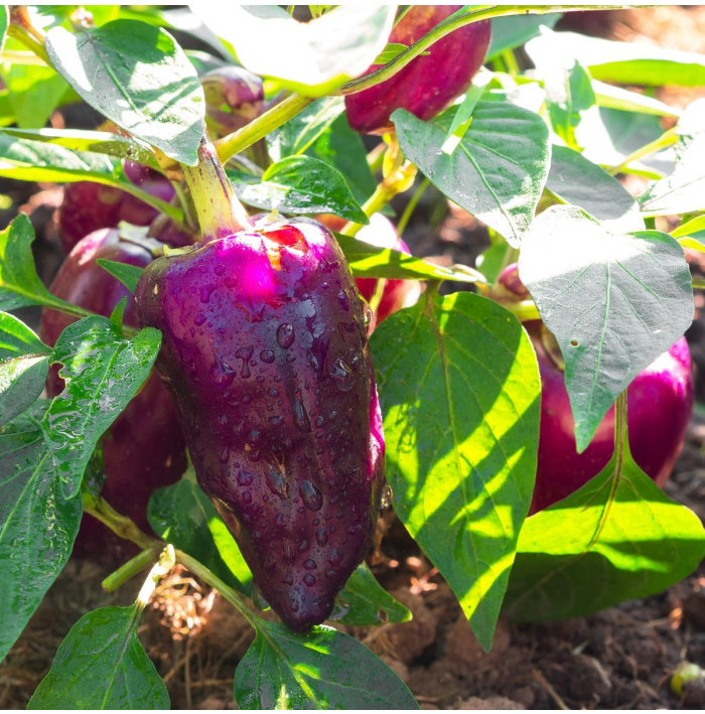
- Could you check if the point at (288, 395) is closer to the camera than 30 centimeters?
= No.
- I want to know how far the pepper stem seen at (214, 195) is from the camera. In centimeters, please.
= 37.0
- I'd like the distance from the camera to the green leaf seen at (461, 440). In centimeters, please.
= 39.4
